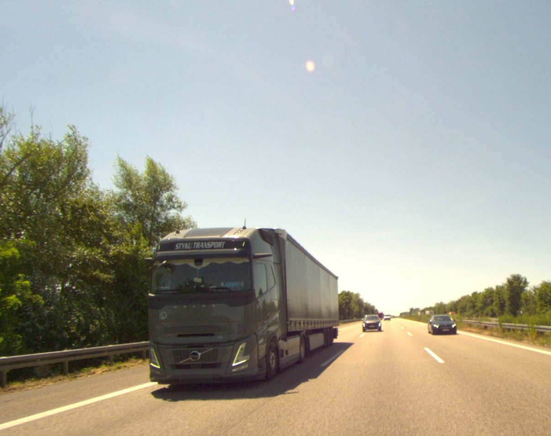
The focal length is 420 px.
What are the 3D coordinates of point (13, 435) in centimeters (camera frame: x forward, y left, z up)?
(709, 395, -338)

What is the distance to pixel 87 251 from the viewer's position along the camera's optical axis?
63.4ft

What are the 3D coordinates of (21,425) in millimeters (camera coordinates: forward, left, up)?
(7788, 4190, -3553)

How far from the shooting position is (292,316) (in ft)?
41.5

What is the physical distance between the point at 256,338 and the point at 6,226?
12.3 m

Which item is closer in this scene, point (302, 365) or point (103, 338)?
point (302, 365)

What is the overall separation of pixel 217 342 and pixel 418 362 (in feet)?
23.6

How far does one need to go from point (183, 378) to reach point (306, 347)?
6010mm

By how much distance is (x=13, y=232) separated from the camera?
18846mm

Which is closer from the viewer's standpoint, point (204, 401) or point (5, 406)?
point (204, 401)

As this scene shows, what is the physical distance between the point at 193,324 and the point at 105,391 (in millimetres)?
3431

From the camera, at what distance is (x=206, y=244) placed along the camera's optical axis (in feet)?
33.7

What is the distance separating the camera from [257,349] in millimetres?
9524

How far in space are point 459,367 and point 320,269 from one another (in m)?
9.00

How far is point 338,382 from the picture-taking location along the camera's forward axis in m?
9.77

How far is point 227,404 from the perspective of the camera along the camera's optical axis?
8.13 meters

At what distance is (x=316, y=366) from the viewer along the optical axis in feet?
43.6

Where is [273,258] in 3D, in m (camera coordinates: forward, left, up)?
(11.60, 0.00, -1.09)

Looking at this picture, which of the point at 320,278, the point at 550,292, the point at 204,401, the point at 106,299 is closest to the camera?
the point at 204,401

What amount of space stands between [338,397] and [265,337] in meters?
2.58

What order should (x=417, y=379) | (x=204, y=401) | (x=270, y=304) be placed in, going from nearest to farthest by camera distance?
1. (x=204, y=401)
2. (x=417, y=379)
3. (x=270, y=304)

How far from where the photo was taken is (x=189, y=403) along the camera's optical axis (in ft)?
28.0
